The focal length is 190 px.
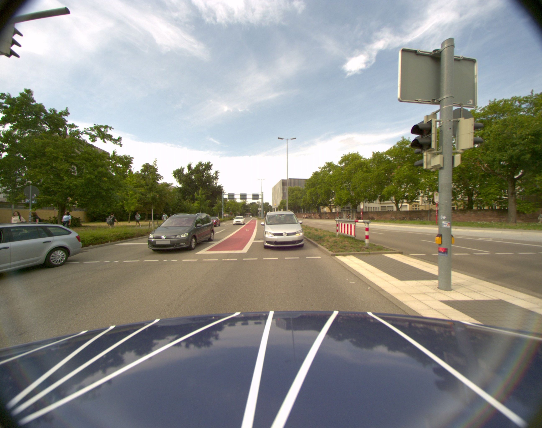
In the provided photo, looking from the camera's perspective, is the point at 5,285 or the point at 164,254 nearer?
the point at 5,285

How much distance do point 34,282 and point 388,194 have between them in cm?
4336

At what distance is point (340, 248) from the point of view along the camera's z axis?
8281 mm

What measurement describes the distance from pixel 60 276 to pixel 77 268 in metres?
1.02

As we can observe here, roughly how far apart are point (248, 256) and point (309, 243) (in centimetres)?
363

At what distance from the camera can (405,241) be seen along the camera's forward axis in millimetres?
10308

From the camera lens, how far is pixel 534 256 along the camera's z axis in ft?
21.6

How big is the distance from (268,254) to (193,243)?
3.55 meters

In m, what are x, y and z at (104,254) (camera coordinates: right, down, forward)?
(-7.75, 1.77, 8.82)

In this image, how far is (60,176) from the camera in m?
16.7

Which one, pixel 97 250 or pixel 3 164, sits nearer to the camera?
pixel 97 250

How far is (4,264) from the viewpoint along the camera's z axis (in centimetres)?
492

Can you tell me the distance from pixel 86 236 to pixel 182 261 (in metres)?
7.13

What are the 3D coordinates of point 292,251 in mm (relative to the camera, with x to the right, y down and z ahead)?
(912, 1558, 8489)

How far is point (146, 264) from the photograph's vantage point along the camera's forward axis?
6.81 metres

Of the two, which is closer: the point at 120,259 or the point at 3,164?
the point at 120,259

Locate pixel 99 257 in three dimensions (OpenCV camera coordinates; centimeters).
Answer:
(-744, 177, 817)

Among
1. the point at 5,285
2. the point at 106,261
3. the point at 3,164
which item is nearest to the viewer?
the point at 5,285

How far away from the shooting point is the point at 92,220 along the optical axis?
3497 cm

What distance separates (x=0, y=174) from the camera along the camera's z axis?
15517 mm

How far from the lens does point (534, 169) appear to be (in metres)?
16.0

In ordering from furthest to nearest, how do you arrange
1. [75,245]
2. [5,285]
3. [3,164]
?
[3,164] → [75,245] → [5,285]

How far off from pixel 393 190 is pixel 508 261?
34853 mm
